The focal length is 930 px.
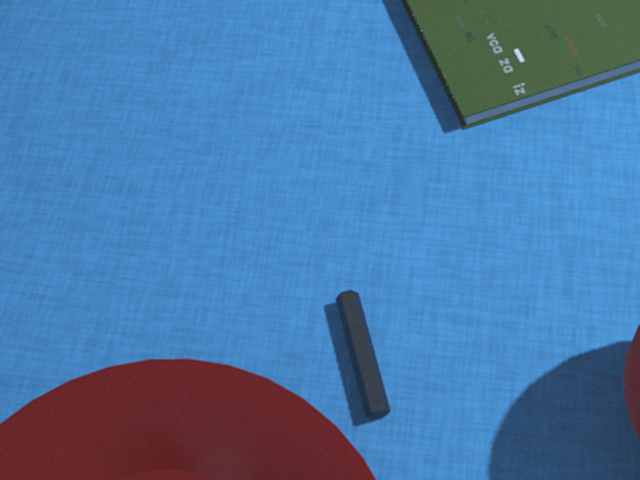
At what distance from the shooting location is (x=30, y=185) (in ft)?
1.325

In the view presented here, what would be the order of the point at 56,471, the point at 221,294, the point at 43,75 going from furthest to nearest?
the point at 43,75 → the point at 221,294 → the point at 56,471

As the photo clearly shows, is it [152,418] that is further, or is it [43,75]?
[43,75]

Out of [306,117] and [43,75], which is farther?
[43,75]

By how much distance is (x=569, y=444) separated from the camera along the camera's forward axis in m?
0.326

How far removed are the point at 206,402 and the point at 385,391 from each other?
6.5 cm

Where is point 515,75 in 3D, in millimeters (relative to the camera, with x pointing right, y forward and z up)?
(82, 391, 69)

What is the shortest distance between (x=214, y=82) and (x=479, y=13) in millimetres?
122

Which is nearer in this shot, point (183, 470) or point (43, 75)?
point (183, 470)

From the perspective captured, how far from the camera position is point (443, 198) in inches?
14.88

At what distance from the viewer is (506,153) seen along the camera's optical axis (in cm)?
38.5

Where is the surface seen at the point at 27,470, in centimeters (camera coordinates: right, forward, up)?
(-10.4, 33.1, -8.2)

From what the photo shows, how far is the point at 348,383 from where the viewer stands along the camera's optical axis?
0.345 metres

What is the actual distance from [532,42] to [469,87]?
0.036 meters

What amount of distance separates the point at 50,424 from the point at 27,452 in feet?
0.040

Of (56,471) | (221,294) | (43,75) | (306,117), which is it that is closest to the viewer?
(56,471)

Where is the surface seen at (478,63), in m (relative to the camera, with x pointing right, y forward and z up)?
(0.068, 0.396, 0.075)

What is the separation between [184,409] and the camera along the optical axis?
0.335 metres

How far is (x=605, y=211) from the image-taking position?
0.367 meters

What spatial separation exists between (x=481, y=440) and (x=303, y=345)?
7.5 cm

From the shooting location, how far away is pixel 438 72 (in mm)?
407

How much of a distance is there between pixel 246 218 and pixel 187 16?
117mm

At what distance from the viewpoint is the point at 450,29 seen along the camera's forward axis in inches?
16.01
